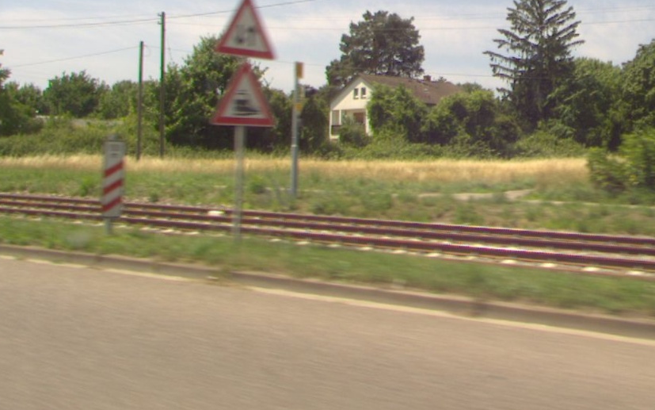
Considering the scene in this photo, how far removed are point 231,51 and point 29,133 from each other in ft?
181

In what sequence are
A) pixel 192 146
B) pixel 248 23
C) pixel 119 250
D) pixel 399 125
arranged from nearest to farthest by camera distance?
pixel 248 23, pixel 119 250, pixel 192 146, pixel 399 125

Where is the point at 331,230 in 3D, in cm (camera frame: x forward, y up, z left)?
(1555, -47, -12)

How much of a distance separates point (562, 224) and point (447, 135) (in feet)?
199

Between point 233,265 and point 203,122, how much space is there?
2480 inches

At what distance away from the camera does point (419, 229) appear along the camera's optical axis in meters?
16.1

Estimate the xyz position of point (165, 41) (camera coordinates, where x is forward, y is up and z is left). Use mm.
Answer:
(50335, 9857, 9866)

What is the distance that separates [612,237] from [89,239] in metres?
8.69

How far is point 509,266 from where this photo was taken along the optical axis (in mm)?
9936

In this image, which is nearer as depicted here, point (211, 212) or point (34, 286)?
point (34, 286)

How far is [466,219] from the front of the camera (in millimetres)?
16370

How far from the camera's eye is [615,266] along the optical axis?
34.9 ft

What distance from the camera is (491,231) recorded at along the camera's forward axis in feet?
49.5

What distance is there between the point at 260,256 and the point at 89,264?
233 centimetres

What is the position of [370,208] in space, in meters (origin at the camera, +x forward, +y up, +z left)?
(17.99, -0.07, -1.00)

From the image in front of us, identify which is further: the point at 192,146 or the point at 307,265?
the point at 192,146

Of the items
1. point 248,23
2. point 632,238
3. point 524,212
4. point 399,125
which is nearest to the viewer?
point 248,23

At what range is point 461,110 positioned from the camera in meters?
76.0

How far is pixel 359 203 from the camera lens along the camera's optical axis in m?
18.5

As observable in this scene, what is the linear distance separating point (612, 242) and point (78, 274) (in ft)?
29.5

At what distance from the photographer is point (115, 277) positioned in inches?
344

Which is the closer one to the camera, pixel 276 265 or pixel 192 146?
pixel 276 265

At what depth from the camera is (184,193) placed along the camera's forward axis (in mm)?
21847
